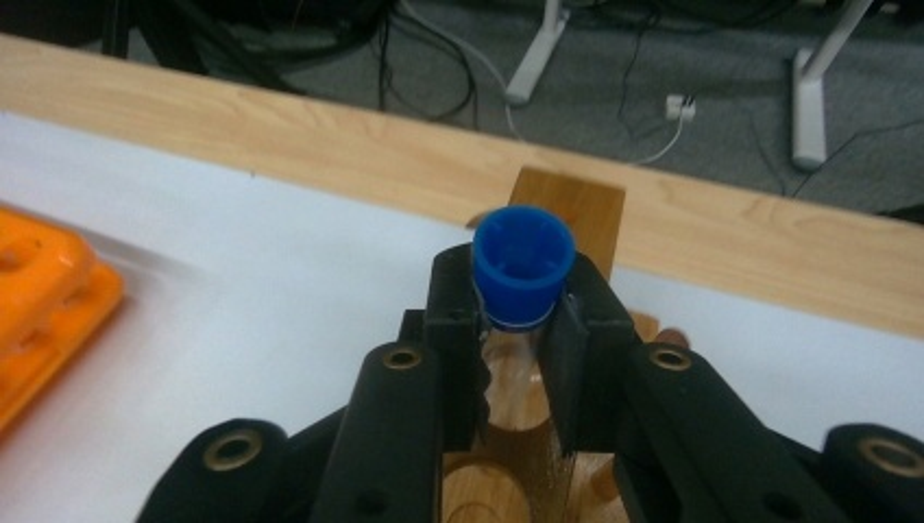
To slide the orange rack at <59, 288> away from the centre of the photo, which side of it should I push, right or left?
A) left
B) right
B

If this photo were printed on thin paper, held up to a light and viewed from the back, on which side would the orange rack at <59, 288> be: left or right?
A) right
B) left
A

